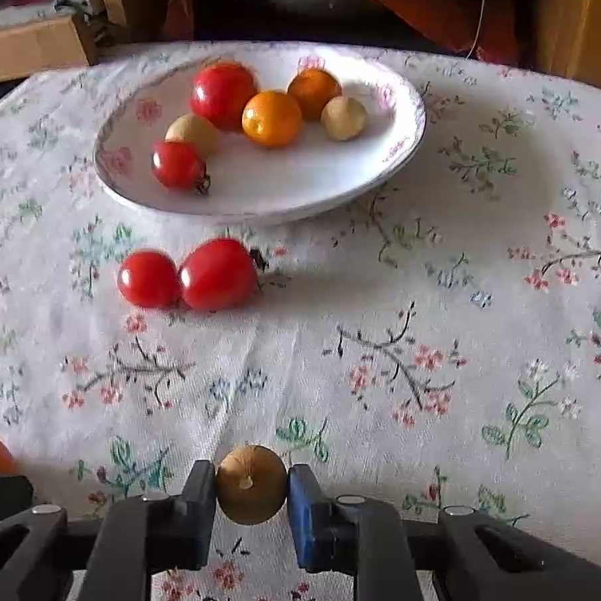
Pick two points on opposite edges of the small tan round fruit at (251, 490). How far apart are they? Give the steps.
Real size ≈ 2.3 cm
Opposite edges: (251, 444), (251, 525)
Apparent size = 525 - 444 = 81 px
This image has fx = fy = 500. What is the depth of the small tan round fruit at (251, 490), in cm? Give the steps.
Distance = focal length × real size / apparent size = 500 × 2.3 / 81 = 14.2 cm
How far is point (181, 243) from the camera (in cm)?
25.1
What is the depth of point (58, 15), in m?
0.357
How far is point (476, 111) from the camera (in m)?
0.275
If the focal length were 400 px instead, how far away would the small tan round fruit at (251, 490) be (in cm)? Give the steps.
Distance = focal length × real size / apparent size = 400 × 2.3 / 81 = 11.4 cm
